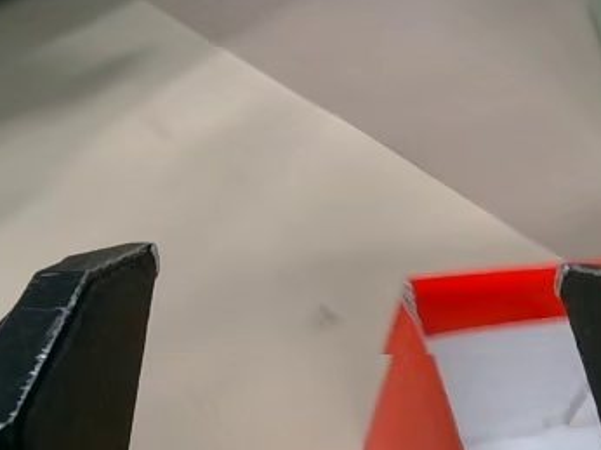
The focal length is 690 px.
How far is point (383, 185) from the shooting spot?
0.333m

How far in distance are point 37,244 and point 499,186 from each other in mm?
220

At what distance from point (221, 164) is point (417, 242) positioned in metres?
0.100

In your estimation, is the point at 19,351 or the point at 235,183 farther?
the point at 235,183

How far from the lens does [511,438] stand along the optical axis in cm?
23.0

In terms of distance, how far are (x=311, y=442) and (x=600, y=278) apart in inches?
6.01

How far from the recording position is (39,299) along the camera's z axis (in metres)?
0.073

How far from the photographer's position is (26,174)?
309 mm

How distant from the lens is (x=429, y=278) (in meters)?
0.176

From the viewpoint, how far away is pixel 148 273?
101 millimetres

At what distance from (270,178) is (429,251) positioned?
8.2cm

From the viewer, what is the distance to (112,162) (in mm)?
321

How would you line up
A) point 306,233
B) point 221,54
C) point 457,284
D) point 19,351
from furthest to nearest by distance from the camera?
point 221,54 > point 306,233 > point 457,284 > point 19,351

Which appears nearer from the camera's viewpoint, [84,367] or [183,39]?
[84,367]

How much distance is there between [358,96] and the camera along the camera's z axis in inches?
15.43

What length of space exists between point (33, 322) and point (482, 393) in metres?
0.170

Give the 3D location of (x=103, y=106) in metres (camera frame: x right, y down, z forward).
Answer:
(-0.100, -0.060, 0.352)

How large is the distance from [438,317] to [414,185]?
158 mm

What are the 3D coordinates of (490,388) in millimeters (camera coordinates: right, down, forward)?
(59, 50, 211)

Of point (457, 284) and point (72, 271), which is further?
point (457, 284)

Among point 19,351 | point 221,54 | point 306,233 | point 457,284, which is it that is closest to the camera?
point 19,351

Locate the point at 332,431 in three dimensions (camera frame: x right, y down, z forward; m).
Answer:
(0.011, 0.069, 0.229)

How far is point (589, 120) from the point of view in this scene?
0.400 meters
